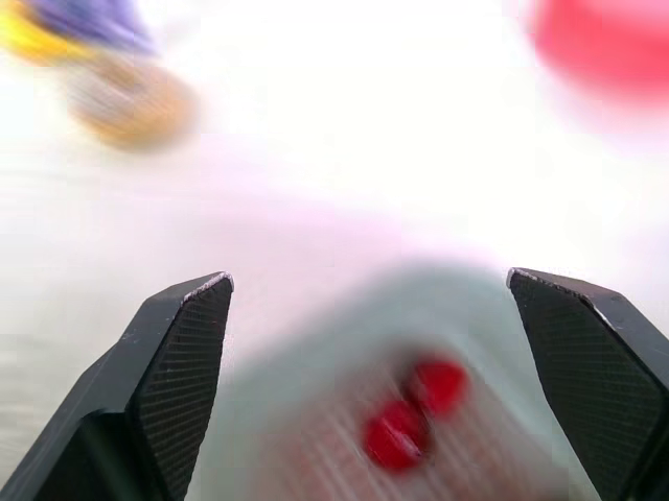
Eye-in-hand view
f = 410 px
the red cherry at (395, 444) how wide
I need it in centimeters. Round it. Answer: about 3 cm
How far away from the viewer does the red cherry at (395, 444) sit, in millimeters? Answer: about 197 mm
